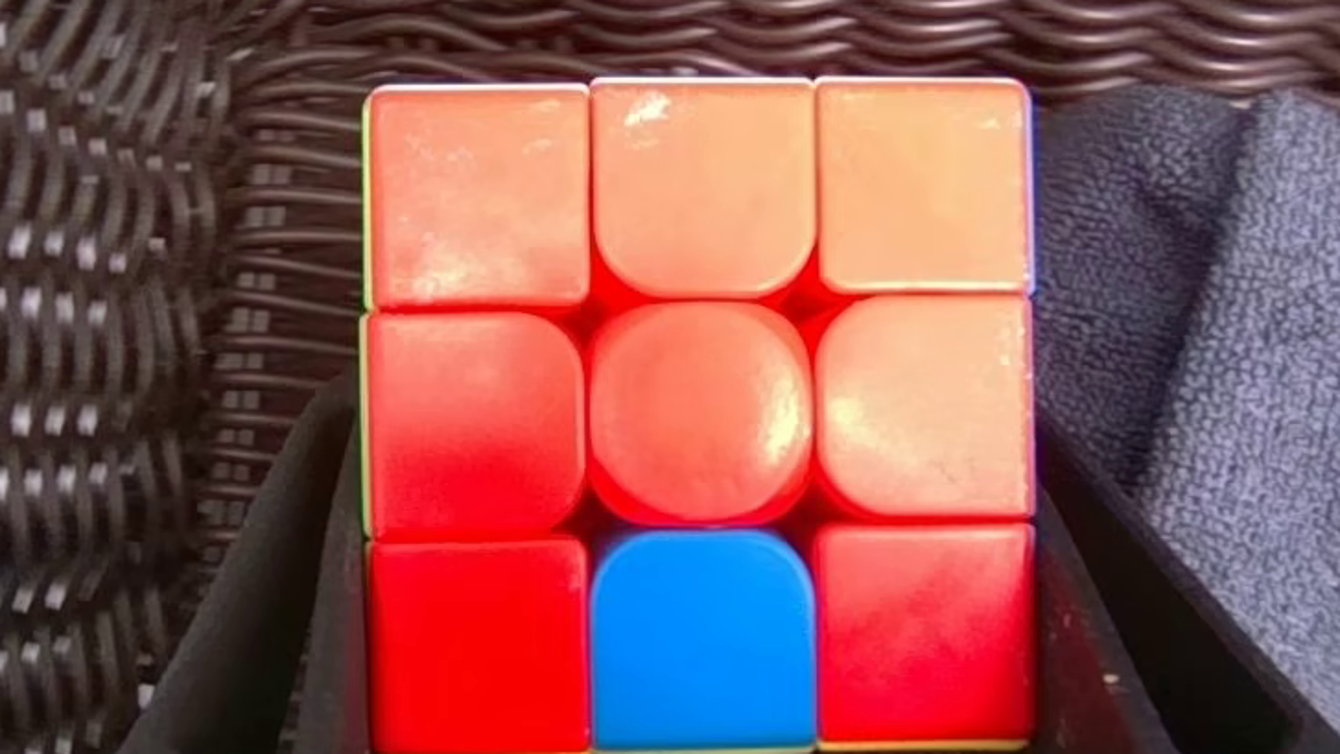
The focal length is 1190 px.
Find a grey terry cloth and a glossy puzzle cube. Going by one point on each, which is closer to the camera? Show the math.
Grey terry cloth: at (1261, 382), depth ≈ 13.5 cm
Glossy puzzle cube: at (697, 412), depth ≈ 10.5 cm
Depths: 10.5 < 13.5
Closer: glossy puzzle cube
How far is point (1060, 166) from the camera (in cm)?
15.7
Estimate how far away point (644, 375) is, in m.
0.10
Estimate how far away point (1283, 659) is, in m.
0.14
